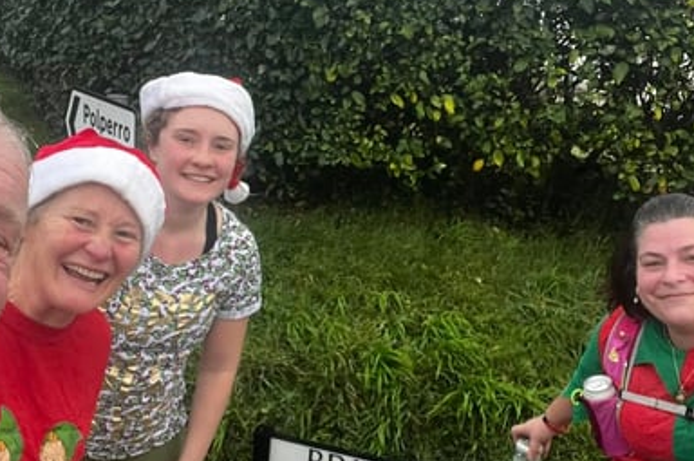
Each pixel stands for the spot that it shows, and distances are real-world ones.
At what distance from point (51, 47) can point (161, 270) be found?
5501 millimetres

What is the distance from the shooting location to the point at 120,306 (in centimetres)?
191

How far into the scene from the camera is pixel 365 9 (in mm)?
4613

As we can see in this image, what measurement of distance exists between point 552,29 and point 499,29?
0.29 m

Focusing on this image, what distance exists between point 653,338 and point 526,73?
3.08 meters

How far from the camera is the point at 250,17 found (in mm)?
4790

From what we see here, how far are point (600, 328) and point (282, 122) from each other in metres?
3.21

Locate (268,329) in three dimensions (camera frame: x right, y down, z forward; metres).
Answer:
(-0.36, 0.46, 3.69)

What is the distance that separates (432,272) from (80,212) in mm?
2900

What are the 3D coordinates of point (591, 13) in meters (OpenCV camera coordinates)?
(1.34, -1.19, 4.47)

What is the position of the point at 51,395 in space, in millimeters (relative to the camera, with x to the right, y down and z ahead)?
(-569, 316, 1535)

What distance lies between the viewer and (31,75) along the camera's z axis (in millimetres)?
8249

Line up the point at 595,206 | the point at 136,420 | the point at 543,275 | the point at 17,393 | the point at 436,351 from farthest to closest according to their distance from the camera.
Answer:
1. the point at 595,206
2. the point at 543,275
3. the point at 436,351
4. the point at 136,420
5. the point at 17,393

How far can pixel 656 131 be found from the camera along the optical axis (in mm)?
4657

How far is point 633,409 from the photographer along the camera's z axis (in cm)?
179

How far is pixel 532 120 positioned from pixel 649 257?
3079 millimetres

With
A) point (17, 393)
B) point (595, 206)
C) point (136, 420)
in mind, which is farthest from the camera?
point (595, 206)

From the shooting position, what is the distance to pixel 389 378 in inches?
128

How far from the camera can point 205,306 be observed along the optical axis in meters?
2.02

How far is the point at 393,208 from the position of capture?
517 centimetres

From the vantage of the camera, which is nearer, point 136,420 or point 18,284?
point 18,284

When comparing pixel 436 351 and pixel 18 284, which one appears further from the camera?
pixel 436 351

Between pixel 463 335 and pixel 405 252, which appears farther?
pixel 405 252
